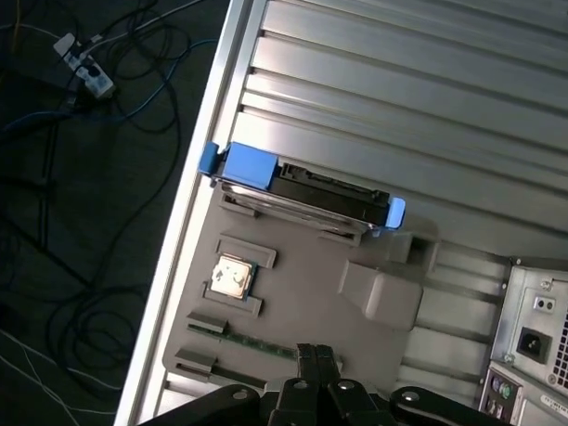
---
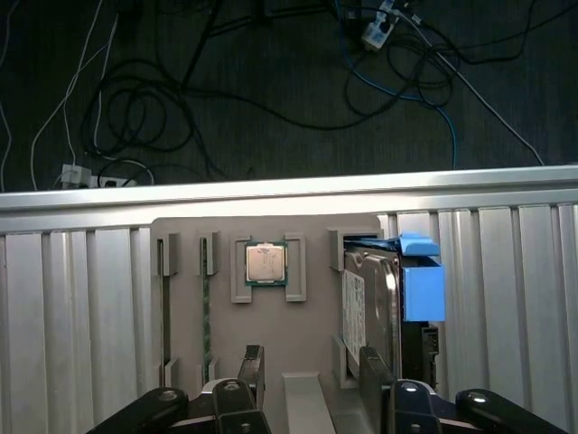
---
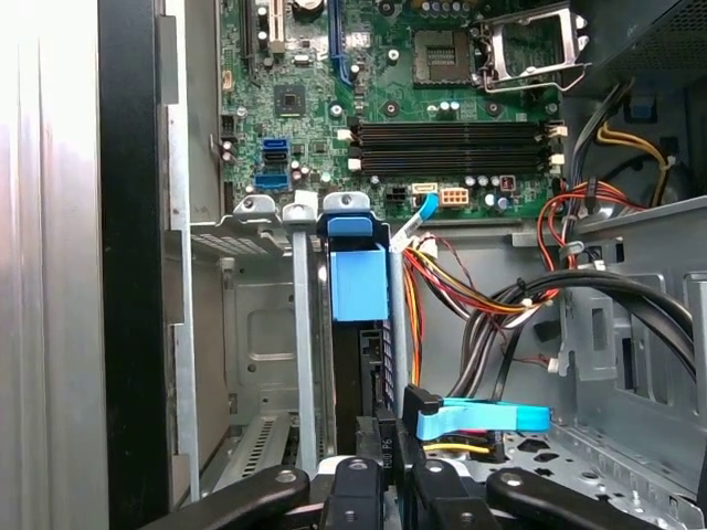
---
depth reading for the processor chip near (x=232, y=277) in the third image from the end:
336 millimeters
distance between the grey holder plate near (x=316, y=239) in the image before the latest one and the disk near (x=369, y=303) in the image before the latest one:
115 millimeters
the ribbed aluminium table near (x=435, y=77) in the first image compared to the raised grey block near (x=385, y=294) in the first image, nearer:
the raised grey block
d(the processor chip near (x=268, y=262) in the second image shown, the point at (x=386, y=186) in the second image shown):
131 millimeters
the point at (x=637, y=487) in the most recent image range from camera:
210 millimeters
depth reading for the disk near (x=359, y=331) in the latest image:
170 millimeters
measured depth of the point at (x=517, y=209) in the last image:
318 millimeters
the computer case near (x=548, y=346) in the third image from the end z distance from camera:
295 millimeters
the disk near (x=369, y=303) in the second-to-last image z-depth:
214 millimeters
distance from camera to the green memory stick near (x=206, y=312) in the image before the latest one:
302 millimeters
